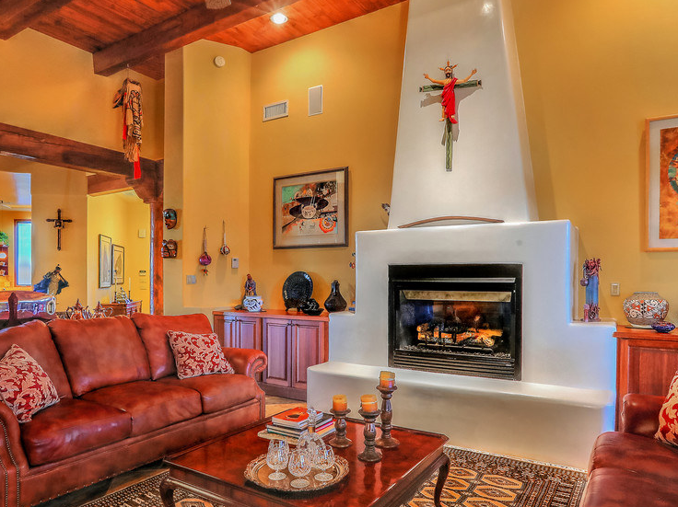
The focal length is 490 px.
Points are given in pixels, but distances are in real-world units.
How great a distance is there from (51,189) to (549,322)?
26.8 ft

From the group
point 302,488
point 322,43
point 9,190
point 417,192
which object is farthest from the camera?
point 9,190

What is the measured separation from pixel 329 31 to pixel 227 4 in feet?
7.36

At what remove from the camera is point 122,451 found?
2.83 metres

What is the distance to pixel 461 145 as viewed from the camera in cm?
420

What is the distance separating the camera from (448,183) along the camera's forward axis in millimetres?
4233

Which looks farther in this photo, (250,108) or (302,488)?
(250,108)

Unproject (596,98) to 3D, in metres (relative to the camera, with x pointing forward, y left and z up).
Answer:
(4.14, -2.14, 1.28)

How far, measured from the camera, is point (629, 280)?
3.91 metres

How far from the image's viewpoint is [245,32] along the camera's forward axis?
576cm

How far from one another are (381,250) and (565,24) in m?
2.49

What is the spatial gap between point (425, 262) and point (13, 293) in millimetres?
5638

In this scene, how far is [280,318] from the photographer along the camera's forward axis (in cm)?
505

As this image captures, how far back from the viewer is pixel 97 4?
17.0 feet

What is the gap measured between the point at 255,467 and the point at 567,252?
2.73m

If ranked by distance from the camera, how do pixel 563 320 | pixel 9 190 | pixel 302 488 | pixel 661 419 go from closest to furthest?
pixel 302 488, pixel 661 419, pixel 563 320, pixel 9 190

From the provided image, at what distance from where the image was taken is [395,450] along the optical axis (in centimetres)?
238

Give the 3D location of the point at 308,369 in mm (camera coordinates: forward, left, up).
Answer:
(4398, 277, -1049)

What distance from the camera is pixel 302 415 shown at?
2.52 metres

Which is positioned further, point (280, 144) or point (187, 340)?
point (280, 144)

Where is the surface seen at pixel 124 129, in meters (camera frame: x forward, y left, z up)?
(6.48, 2.78, 1.61)

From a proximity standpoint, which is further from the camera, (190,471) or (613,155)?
(613,155)

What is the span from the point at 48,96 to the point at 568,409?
20.5ft
